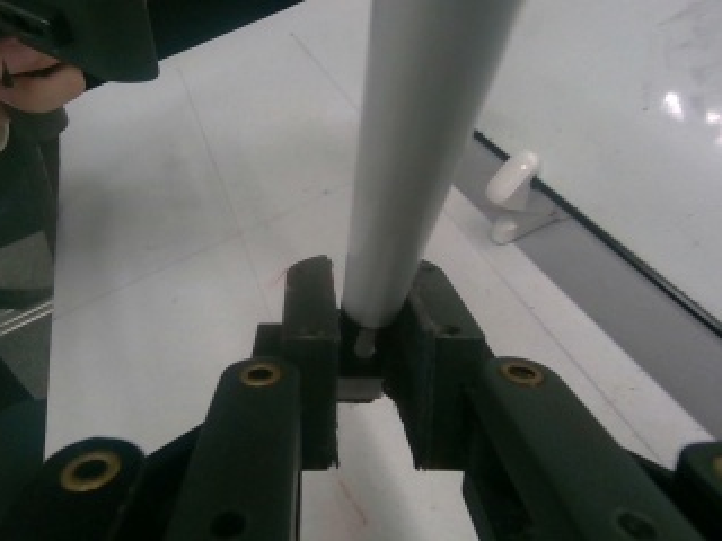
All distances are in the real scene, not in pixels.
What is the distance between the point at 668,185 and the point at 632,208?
0.44 inches

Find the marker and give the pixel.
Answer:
[416, 136]

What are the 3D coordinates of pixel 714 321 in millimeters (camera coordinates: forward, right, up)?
(145, 98, -14)

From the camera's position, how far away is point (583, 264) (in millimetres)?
198

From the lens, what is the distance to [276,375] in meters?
0.07

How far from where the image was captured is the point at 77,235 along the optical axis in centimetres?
28.0

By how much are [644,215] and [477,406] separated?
12.1 cm

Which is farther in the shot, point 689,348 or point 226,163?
point 226,163

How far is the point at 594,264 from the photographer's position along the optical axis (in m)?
0.20

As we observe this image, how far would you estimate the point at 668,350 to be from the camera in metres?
0.17

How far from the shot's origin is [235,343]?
0.21 m

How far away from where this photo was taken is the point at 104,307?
238 millimetres

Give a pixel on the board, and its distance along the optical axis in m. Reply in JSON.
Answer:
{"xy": [655, 136], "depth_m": 0.161}

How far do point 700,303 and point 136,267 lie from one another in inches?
9.44

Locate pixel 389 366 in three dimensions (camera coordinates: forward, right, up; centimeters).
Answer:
(9.1, 0.5, -1.8)

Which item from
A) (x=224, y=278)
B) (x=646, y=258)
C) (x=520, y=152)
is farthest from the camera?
(x=224, y=278)

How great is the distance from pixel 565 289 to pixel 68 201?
0.29m

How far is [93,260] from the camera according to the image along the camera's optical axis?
26.2cm

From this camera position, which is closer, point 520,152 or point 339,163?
point 520,152
